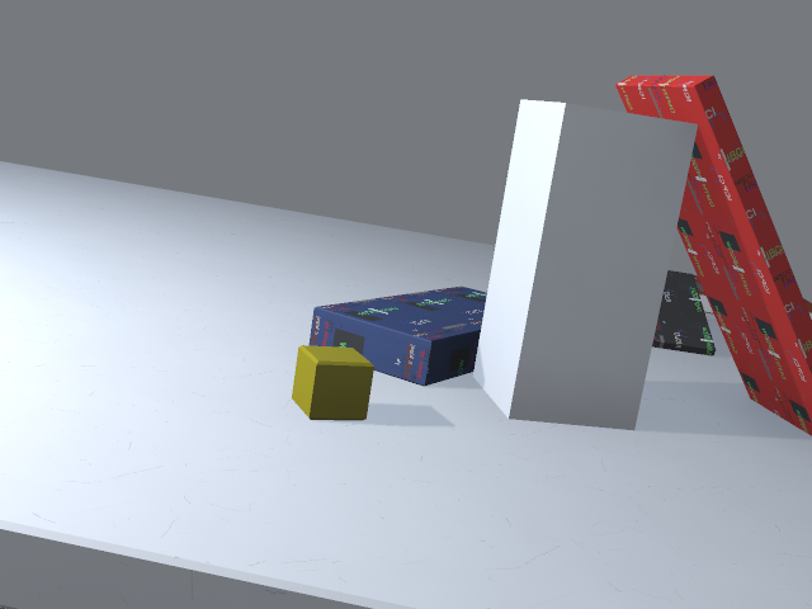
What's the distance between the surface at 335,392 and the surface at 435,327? 12.7 cm
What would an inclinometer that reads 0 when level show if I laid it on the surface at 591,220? 90 deg
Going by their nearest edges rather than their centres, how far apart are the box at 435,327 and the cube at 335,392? 6.3 cm
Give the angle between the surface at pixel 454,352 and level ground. 90 deg
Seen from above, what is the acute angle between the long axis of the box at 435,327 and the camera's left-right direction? 57 deg
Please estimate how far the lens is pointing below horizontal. 11 deg
